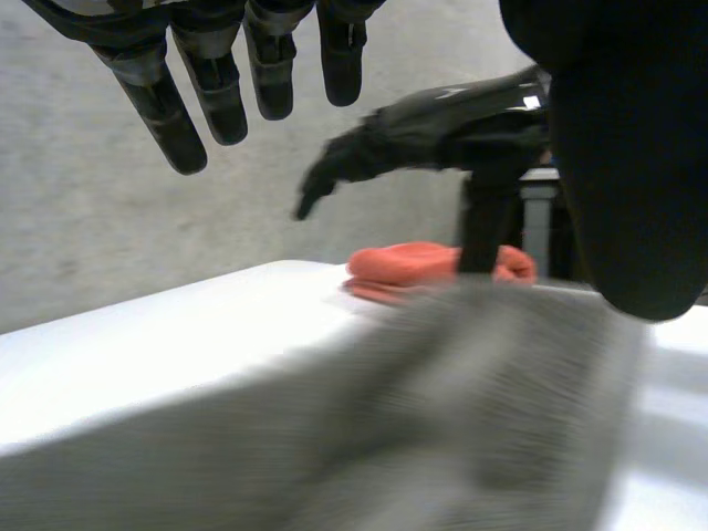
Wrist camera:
Check: the spot at x=123, y=263 nearer than 30 cm to camera? Write 1 for yes and 0 for no. Answer: 0
If you stretched a string from the spot at x=685, y=468 straight to the spot at x=69, y=139, how long would it be? I need it in centimeters. Answer in a sentence. Answer: I'd say 78.7 cm.
Relative to the spot at x=685, y=468, how far back does the spot at x=169, y=225 sit? I need it in centimeters. Tell me briefly. Answer: About 50.7 cm.
Compared with the spot at x=230, y=289, is the spot at x=55, y=433 closer to the camera? Write 1 for yes and 0 for no. Answer: 1
the depth at the spot at x=69, y=139? I need it in centimeters. Answer in a sentence. Answer: The camera is 63.2 cm from the spot at x=69, y=139.
